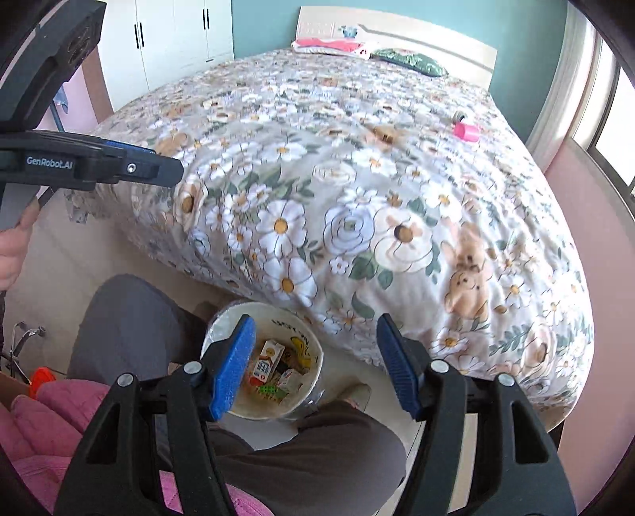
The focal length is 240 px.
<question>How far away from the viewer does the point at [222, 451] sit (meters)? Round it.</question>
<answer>About 0.41m</answer>
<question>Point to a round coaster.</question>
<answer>Not in this picture</answer>
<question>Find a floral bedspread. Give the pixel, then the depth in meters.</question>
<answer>[357, 178], 0.34m</answer>
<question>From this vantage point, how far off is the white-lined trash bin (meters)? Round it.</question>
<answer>About 0.41m</answer>
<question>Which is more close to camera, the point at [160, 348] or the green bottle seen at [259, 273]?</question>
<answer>Not in this picture</answer>
